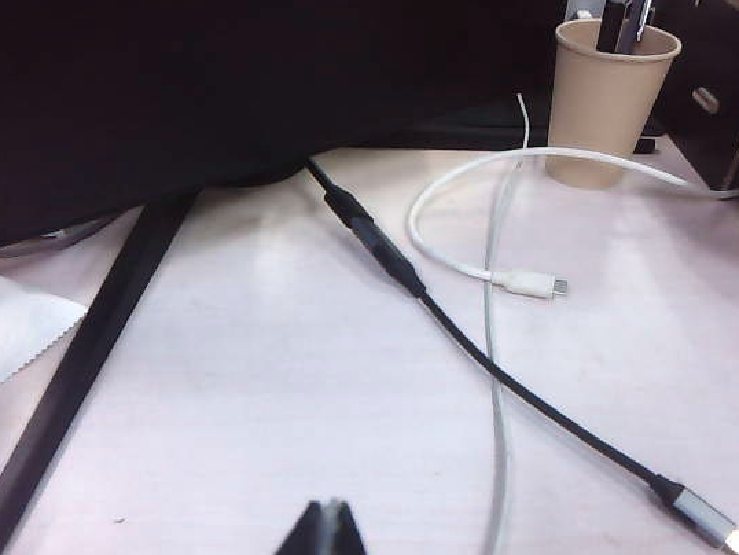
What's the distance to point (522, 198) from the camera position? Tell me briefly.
The z-distance from the camera to point (522, 198) is 40.5 cm.

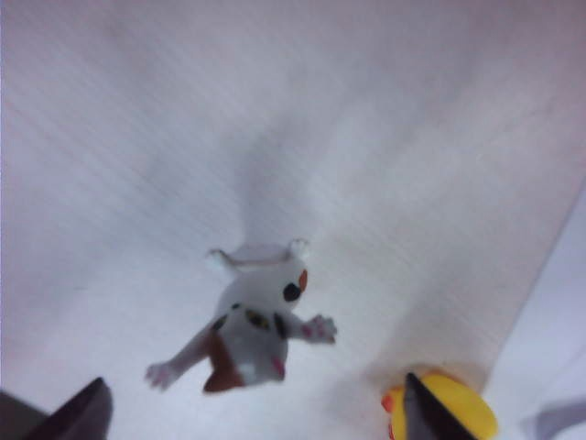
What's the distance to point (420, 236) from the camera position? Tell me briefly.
The z-distance from the camera to point (420, 236) is 14.2 cm.

